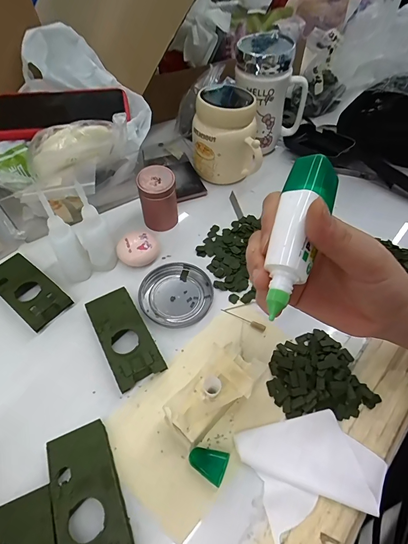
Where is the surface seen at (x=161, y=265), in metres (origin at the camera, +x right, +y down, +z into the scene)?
(-0.050, -0.008, 0.381)

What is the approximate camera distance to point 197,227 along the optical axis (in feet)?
1.39

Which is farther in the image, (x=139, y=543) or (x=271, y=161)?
(x=271, y=161)

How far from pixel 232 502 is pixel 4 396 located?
22.0cm

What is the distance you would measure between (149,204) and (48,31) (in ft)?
0.88

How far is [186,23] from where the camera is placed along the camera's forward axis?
1.583 ft

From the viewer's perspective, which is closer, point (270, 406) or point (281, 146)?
point (270, 406)

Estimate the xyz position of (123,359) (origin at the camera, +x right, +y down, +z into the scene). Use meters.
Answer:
(-0.074, 0.081, 0.298)

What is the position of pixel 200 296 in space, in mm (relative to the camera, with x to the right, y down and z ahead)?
(-4, 28, 361)

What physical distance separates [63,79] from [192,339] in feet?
1.27

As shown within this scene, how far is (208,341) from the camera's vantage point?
0.33 meters

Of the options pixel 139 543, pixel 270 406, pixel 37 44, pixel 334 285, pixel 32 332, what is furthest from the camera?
pixel 37 44

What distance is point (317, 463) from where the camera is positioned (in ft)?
0.85

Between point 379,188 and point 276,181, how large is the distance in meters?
0.15

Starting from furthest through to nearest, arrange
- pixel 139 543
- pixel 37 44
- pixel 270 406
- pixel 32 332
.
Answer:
pixel 37 44, pixel 32 332, pixel 270 406, pixel 139 543

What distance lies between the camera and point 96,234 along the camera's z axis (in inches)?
13.56

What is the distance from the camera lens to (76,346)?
1.048ft

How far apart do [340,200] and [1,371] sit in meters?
0.49

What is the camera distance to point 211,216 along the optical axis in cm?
42.8

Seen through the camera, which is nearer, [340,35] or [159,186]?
[159,186]

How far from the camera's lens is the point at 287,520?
244mm

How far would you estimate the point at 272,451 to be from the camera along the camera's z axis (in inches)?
10.38

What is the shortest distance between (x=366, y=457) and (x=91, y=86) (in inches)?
20.70
